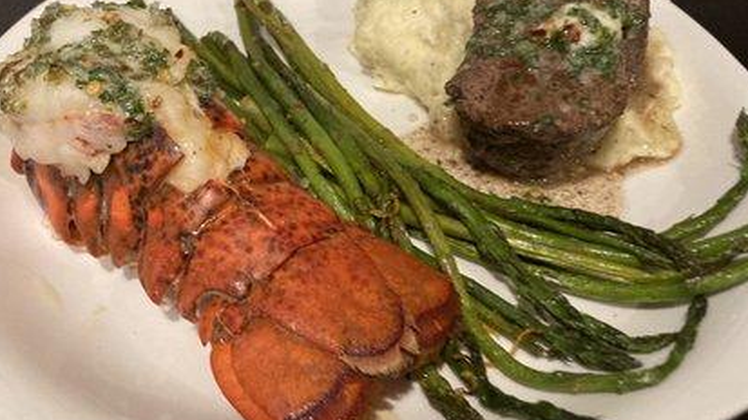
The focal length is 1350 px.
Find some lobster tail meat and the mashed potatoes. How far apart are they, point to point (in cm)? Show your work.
Lobster tail meat: pixel (212, 225), depth: about 42.4 cm
Mashed potatoes: pixel (441, 29), depth: about 49.3 cm
Offset in the image plane: about 10.1 cm
Depth offset = 49.3 - 42.4 = 6.9 cm
Total distance = sqrt(offset in the image plane^2 + depth offset^2) = sqrt(10.1^2 + 6.9^2) = 12.2 cm
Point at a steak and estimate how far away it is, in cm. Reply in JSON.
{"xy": [549, 58], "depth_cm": 44.7}
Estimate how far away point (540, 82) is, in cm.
44.4
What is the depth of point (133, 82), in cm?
42.9
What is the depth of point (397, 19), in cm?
49.8
